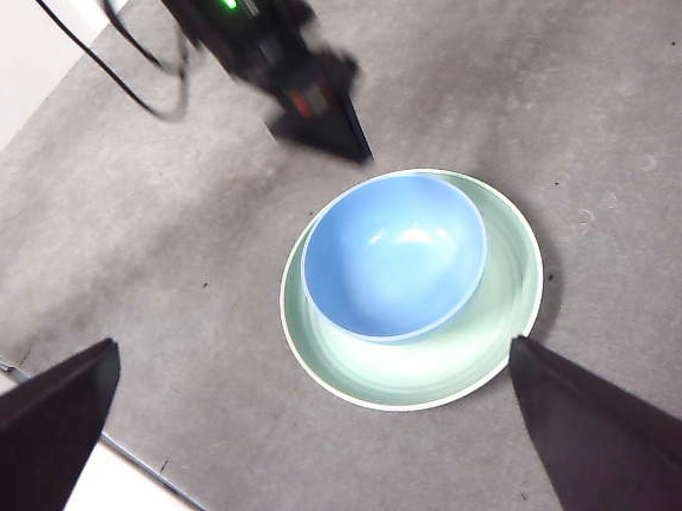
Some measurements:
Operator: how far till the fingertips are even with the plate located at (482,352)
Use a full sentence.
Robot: The along-axis distance from the fingertips to the plate located at (482,352) works out to 206 mm.
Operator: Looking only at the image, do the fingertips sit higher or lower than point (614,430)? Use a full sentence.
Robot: The fingertips are higher in the image.
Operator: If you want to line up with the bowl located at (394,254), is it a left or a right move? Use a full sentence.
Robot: With the gripper as reference, the bowl located at (394,254) sits to the right.
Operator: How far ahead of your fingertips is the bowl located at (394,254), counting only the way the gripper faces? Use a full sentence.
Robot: Counting only the direction the gripper points, the bowl located at (394,254) is ahead of the jaw tips by 300 mm.
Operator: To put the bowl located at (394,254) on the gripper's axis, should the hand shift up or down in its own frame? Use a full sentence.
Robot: To aim directly at the bowl located at (394,254), the end effector must shift, in its own frame, down.
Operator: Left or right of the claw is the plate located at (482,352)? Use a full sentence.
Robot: Horizontally, the plate located at (482,352) is offset from the gripper to the right.
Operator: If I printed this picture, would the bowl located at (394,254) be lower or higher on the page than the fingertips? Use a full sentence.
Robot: In the picture, the bowl located at (394,254) appears higher than the fingertips.
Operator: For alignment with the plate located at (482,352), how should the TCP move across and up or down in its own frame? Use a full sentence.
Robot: The in-plane displacement from the gripper axis to the plate located at (482,352) amounts to 115 mm to the right and 142 mm down.
